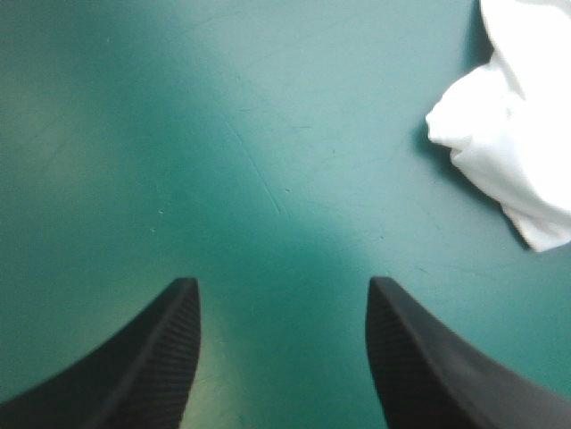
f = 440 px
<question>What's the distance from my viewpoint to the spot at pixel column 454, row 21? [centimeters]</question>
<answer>About 29.6 cm.</answer>
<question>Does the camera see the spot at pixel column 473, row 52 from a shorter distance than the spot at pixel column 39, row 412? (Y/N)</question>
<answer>N.</answer>
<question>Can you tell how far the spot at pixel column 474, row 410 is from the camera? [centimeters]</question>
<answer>About 6.2 cm.</answer>
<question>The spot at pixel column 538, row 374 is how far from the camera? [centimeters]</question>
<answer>About 27.1 cm.</answer>
